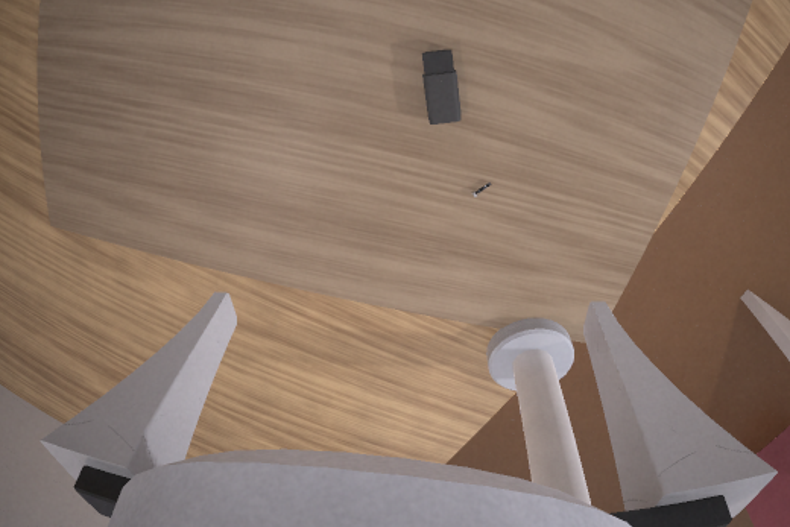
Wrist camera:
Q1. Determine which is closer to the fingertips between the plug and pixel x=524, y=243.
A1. the plug

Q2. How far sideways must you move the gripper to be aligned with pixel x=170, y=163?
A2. left by 23.5 centimetres

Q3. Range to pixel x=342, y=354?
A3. 47.2 centimetres

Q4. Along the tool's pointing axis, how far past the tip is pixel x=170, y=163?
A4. 25.2 centimetres

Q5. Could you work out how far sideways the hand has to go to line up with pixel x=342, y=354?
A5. left by 10.7 centimetres

